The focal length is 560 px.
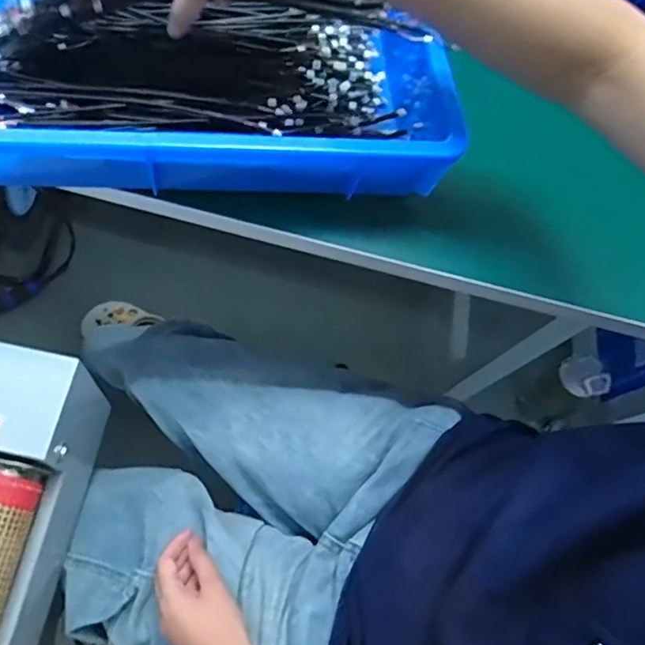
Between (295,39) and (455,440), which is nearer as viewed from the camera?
(295,39)

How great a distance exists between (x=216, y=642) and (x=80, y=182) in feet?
1.243

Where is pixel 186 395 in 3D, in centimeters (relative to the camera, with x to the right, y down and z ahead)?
(-15.4, 7.7, 62.5)

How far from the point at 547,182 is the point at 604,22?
0.155 meters

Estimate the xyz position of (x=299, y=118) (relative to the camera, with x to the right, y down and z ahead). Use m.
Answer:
(-0.019, -0.155, 0.406)

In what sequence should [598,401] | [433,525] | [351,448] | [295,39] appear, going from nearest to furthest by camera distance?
[295,39] → [433,525] → [351,448] → [598,401]

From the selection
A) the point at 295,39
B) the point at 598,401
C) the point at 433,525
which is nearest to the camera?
the point at 295,39

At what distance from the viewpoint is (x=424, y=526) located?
18.85 inches

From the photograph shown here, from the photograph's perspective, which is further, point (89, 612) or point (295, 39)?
point (89, 612)

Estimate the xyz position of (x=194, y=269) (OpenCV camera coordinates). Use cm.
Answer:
(-27.4, -11.4, 114.0)

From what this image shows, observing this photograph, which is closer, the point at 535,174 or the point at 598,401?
the point at 535,174

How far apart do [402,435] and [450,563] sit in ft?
0.436

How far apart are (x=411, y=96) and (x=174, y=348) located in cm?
37.6

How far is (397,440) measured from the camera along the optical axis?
55.5 cm

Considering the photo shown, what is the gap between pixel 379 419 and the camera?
57.3 cm

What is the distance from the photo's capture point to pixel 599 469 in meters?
0.404

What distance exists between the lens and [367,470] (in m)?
0.552

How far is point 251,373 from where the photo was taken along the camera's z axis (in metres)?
0.620

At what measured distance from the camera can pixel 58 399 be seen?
1.535 feet

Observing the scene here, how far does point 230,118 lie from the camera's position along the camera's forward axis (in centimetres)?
39.1

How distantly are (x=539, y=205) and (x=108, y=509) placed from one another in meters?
0.512

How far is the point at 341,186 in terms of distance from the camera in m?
0.422

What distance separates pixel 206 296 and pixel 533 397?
655 mm
